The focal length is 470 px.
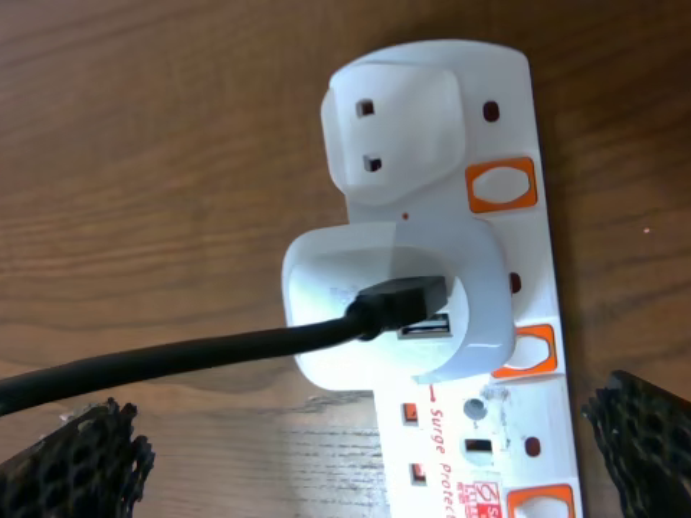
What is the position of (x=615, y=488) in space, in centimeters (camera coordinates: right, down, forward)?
(4.8, 4.0, 8.2)

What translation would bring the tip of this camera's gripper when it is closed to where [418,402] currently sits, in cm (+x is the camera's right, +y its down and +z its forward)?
(2.6, 1.6, 7.1)

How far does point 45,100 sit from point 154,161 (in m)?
0.08

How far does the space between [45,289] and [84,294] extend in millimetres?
30

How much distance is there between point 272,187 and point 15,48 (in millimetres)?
178

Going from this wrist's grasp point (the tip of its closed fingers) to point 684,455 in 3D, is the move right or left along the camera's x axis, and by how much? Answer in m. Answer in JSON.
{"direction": "right", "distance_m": 0.050}

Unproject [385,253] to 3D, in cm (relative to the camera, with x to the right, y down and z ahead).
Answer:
(1.1, -0.1, 12.8)

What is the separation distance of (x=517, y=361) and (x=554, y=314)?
0.02 metres

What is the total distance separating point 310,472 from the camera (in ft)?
0.70

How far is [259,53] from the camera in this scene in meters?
0.20

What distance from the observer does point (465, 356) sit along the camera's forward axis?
12.7 cm

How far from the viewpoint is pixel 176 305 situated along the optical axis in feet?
0.76

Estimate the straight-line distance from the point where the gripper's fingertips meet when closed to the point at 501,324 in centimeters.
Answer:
5.5

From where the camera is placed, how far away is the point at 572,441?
155 millimetres

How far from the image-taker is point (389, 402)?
17.0 centimetres

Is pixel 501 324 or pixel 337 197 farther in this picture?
pixel 337 197

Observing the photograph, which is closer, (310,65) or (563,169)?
(563,169)

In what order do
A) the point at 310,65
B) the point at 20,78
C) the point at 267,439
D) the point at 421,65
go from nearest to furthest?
the point at 421,65, the point at 310,65, the point at 267,439, the point at 20,78

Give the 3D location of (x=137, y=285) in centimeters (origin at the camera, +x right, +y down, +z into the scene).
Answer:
(-10.7, 1.4, 23.9)

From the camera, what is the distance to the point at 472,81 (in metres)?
0.14

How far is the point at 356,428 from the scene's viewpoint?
203 mm

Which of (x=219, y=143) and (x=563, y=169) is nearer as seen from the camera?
(x=563, y=169)

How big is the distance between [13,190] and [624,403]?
30.9cm

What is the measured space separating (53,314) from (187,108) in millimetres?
145

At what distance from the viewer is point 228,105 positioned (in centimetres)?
21.0

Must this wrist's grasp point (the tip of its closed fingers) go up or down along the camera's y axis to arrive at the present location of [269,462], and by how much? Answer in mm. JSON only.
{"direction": "down", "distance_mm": 62}

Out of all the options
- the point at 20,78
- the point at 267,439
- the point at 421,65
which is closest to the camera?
the point at 421,65
